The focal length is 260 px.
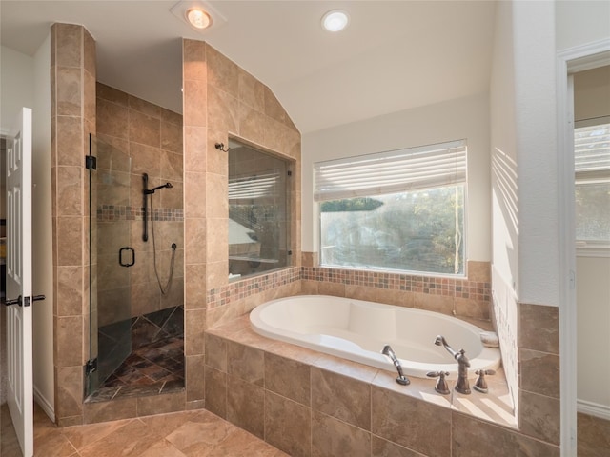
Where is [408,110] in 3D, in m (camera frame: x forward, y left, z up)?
(2.27, -0.92, 1.05)

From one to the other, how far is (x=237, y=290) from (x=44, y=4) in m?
2.18

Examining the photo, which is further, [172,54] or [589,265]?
[172,54]

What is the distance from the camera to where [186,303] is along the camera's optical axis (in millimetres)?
1837

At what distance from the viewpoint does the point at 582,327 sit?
1695 millimetres

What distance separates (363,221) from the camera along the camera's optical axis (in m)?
2.63

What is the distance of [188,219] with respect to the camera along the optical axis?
1.83 metres

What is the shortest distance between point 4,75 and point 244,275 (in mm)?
2212

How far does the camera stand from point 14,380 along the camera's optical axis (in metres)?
1.57

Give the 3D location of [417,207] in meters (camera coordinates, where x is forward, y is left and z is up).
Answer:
(2.34, -1.03, 0.20)

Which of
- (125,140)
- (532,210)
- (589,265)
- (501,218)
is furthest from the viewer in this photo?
(125,140)

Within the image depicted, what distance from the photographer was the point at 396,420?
1.17 metres

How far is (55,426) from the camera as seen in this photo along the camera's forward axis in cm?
166

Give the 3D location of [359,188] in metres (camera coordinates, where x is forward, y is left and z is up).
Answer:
(2.56, -0.55, 0.40)

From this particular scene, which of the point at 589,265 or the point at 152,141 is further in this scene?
the point at 152,141

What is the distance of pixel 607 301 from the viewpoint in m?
1.64

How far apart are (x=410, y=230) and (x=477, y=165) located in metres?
0.74

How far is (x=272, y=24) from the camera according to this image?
169 cm

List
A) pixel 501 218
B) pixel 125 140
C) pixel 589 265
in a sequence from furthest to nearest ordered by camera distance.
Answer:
1. pixel 125 140
2. pixel 589 265
3. pixel 501 218

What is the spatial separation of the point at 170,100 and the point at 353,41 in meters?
2.05

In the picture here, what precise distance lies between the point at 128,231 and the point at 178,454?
1.99 metres

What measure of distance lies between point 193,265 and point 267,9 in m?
1.73
